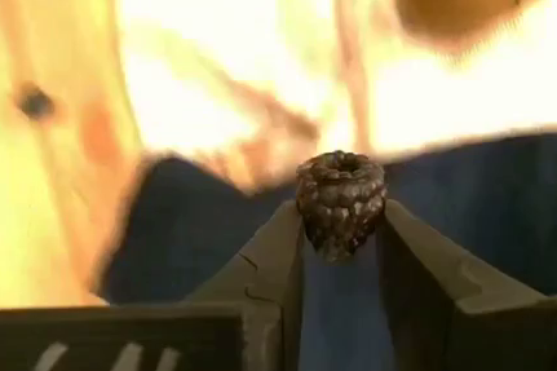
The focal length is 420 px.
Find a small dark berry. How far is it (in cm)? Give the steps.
Pixel: (340, 199)
Edge pixels: (341, 151), (341, 259)
Apparent size = 259 - 151 = 108 px
True size ≈ 2.7 cm
Depth = focal length · true size / apparent size = 420 · 2.7 / 108 = 10.5 cm
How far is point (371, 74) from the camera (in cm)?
18.3
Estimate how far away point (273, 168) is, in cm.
19.8
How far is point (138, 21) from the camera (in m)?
0.22
